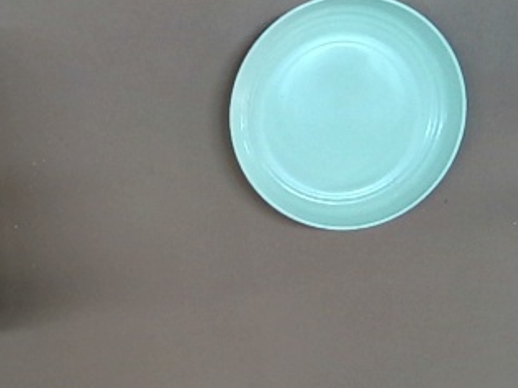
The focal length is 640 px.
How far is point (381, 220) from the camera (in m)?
0.555
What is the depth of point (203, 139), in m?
0.563
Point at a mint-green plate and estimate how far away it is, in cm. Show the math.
Location: (350, 88)
Edges: (230, 111), (466, 111)
Size in the image = 466 - 230 = 236 px
Real size: about 20.0 cm
Distance from the camera = focal length * real size / size in the image = 640 * 20.0 / 236 = 54.2 cm
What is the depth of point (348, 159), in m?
0.559
